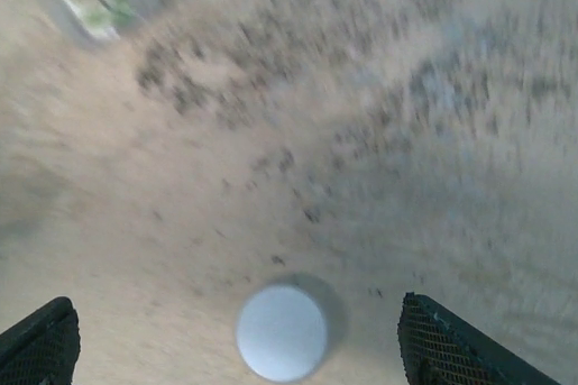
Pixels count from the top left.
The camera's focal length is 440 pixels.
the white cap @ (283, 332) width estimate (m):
0.038
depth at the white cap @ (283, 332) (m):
0.177
